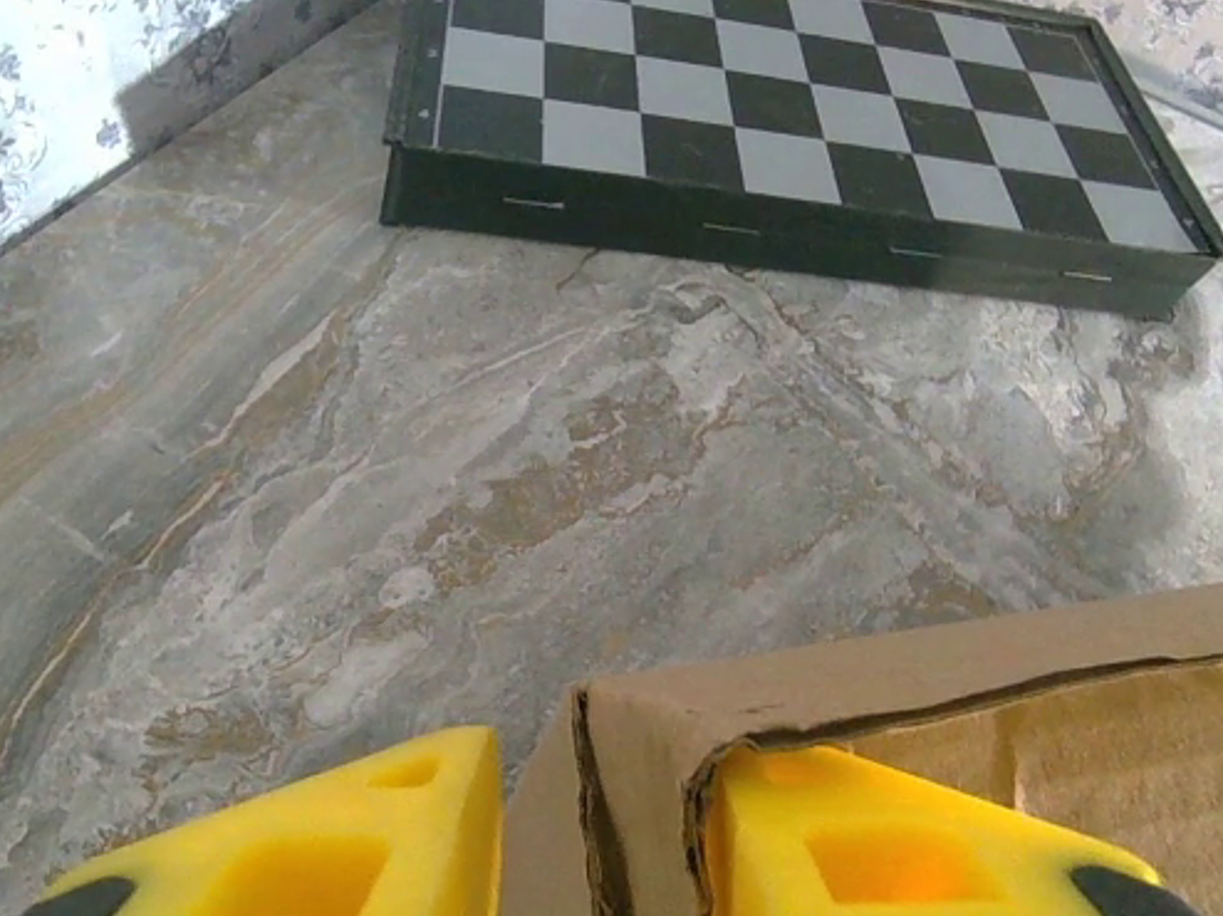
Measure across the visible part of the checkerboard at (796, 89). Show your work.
Physical size ≈ 32.9 cm
Endpoints: (438, 34), (1148, 144)
Apparent size = √((1148 − 438)² + (144 − 34)²) = 718 px
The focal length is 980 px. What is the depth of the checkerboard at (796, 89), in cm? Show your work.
Depth = focal length × physical size ÷ apparent size = 980 × 32.9 ÷ 718 = 44.9 cm
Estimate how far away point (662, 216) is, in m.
0.385
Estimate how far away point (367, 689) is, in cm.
27.6
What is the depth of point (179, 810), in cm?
24.8
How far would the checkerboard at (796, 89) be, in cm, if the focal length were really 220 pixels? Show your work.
Depth = focal length × physical size ÷ apparent size = 220 × 32.9 ÷ 718 = 10.1 cm
